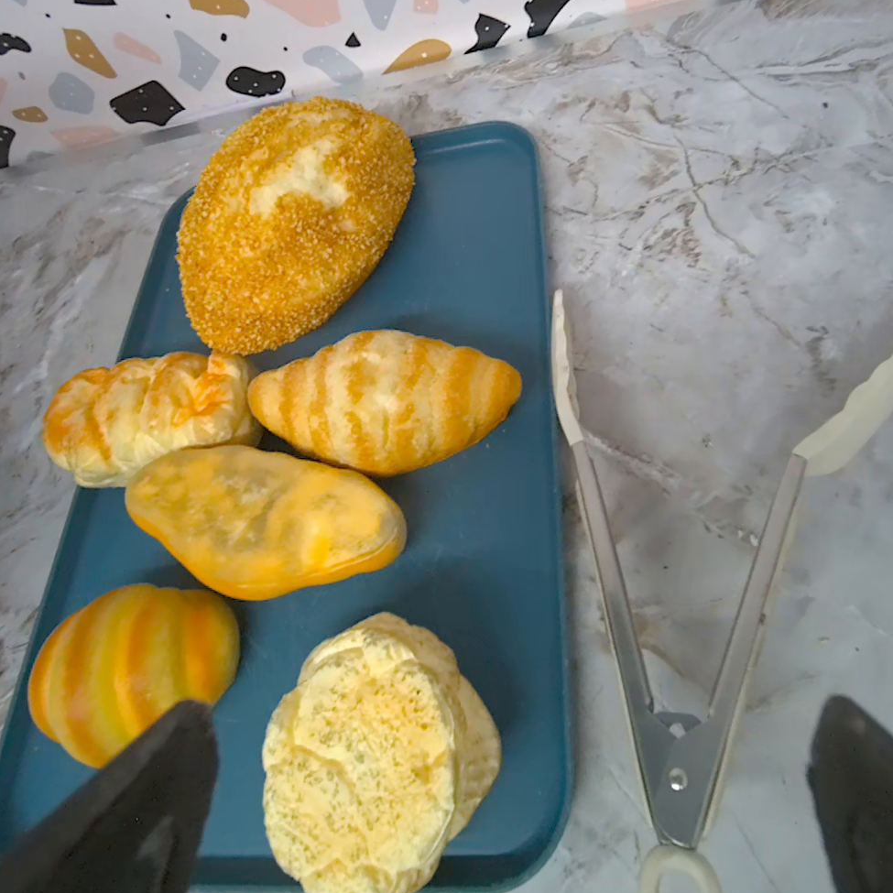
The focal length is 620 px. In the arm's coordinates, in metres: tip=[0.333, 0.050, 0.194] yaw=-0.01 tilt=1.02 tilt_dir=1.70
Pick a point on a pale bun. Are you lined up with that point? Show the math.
Pale bun: pixel (372, 758)
Spot straight below the gripper: (607, 754)
Offset right in the image ≈ -0.075 m
Offset up in the image ≈ -0.001 m
Image right, in the arm's axes = (cos(yaw), sin(yaw)) = (cos(-0.01), sin(-0.01)) = (1.000, -0.010)
Image up, in the arm's axes = (-sin(yaw), cos(yaw)) = (0.010, 1.000)
Move = offset right × image right + offset up × image up = -0.075 × (1.000, -0.010) + (-0.001) × (0.010, 1.000) = (-0.075, 0.000) m
Target = tip + move = (0.333, 0.050) + (-0.075, 0.000) = (0.258, 0.050) m
Length of the move = √((-0.075)² + 0.000²) = 0.075 m
Lined up (within 0.02 m)? 0.075 ≥ 0.02, so no
